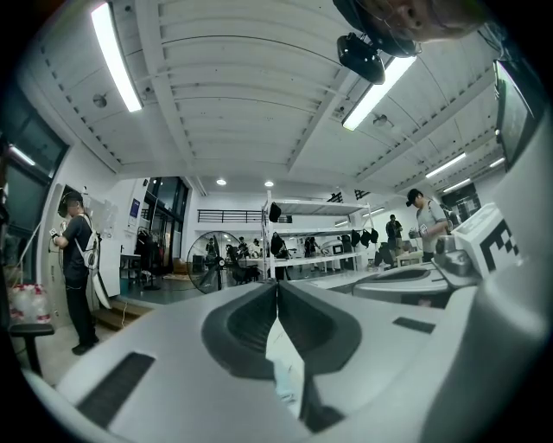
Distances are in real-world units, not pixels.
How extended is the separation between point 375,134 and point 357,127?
44.5 centimetres

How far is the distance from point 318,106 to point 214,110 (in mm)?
1368

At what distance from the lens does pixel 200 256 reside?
4.377 feet

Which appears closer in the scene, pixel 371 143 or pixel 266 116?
pixel 266 116

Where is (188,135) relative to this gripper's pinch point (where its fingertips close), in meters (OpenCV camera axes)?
(-1.382, -1.362, 1.515)

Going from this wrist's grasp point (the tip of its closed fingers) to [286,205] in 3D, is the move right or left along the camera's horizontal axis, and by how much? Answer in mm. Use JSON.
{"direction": "right", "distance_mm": 149}

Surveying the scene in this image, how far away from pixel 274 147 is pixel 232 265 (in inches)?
79.03

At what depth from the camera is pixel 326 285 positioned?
167.4cm

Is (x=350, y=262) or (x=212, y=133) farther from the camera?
(x=350, y=262)

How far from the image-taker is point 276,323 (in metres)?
0.613

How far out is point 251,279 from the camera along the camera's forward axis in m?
3.080

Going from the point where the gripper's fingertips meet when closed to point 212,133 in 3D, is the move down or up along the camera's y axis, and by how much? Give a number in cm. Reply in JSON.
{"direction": "up", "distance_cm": 136.9}

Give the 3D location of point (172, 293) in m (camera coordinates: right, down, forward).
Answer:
(-2.214, 1.615, 2.121)

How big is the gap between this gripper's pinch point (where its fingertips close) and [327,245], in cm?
215.6

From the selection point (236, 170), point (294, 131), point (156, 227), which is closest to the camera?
point (294, 131)

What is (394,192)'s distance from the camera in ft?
11.633

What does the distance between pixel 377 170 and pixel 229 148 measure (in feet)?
10.499

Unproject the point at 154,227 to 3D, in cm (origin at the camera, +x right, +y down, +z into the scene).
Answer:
(-423.5, 30.7, 356.0)

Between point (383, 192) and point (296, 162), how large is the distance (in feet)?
10.568

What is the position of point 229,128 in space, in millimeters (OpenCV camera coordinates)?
(-695, -1342, 1662)

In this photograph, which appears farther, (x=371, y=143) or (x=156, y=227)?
(x=156, y=227)

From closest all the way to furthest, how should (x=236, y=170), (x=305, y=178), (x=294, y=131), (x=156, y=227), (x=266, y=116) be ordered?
(x=266, y=116) < (x=294, y=131) < (x=236, y=170) < (x=305, y=178) < (x=156, y=227)

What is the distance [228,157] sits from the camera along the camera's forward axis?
229.1 centimetres

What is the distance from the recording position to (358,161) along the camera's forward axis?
8.268ft

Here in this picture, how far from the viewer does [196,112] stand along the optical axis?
4.255ft

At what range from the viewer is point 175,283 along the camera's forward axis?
2.984 m

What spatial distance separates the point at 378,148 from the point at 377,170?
59.5 centimetres
